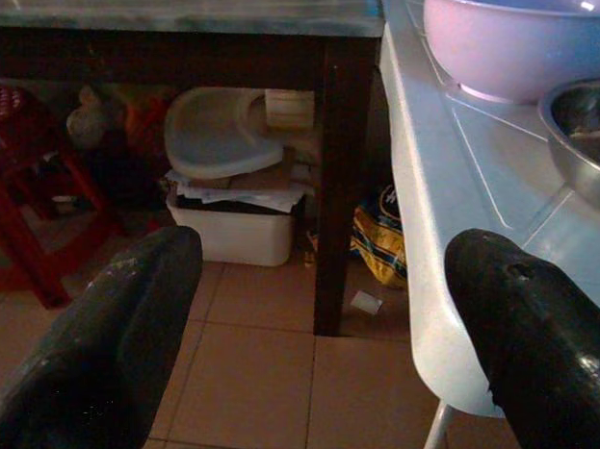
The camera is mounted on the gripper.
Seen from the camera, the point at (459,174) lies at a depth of 20.9 centimeters.
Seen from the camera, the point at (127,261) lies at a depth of 7.4 centimeters.
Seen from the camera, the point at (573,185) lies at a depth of 18.3 centimeters.
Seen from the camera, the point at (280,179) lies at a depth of 92.4 centimeters.
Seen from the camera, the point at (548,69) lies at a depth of 22.4 centimeters.
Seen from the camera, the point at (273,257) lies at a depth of 101.2 centimeters.
